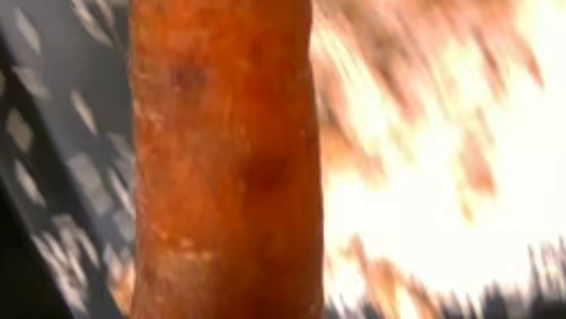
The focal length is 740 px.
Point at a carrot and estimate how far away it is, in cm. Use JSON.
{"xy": [227, 132], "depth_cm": 7.1}
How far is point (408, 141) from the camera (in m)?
0.166
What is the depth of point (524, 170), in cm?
17.5
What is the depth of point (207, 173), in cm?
7.1
